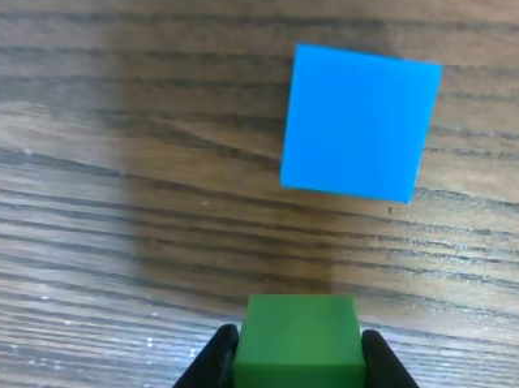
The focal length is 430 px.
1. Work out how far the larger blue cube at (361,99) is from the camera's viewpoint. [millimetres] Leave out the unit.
79
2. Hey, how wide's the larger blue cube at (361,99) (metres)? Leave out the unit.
0.026
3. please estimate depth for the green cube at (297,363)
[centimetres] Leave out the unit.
8.0
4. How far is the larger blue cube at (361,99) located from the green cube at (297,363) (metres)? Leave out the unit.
0.051
